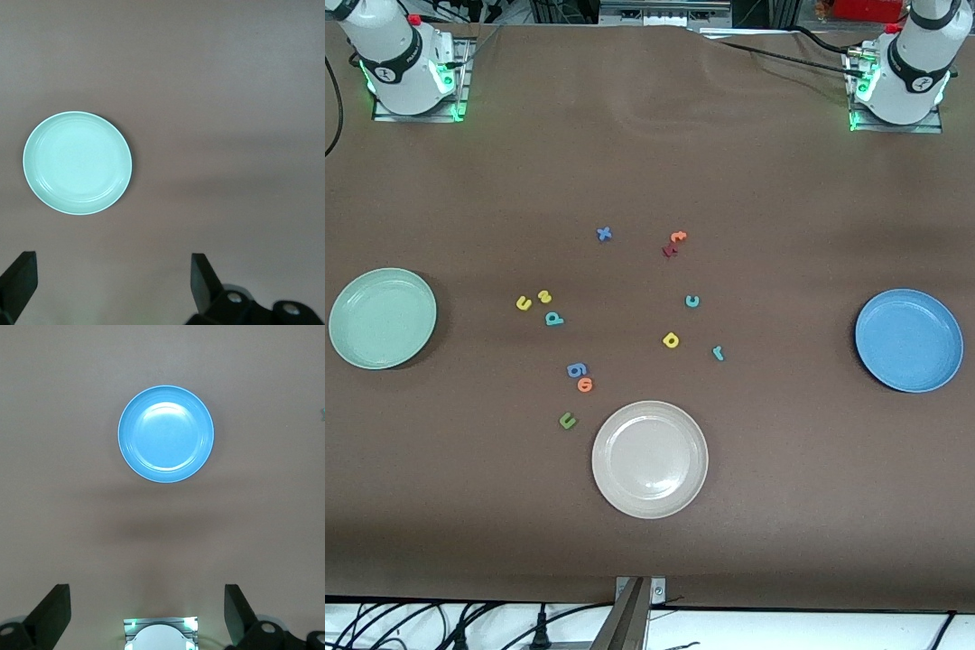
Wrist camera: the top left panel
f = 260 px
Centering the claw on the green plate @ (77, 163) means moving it 93 mm to the left and 20 mm up.
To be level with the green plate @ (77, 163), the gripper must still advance 344 mm.
